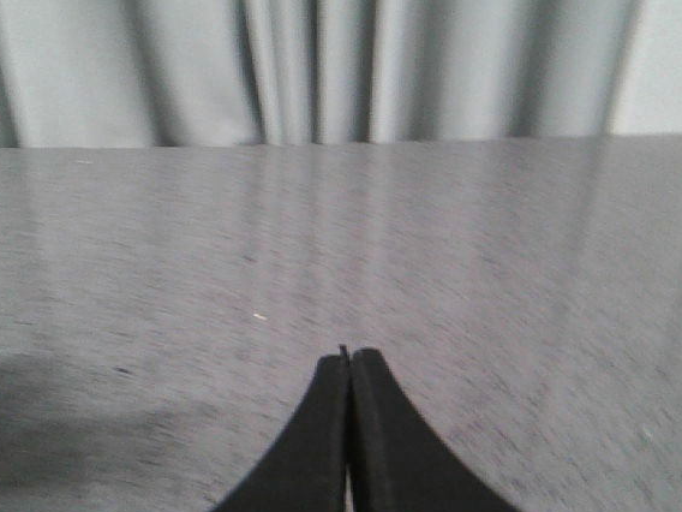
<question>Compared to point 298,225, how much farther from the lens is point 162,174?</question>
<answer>The depth gap between point 298,225 and the farther point 162,174 is 9 centimeters.</answer>
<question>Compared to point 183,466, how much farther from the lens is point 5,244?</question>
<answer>The depth gap between point 183,466 and the farther point 5,244 is 17 centimeters.</answer>
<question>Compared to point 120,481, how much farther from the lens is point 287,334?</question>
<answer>The depth gap between point 120,481 and the farther point 287,334 is 8 centimeters.</answer>
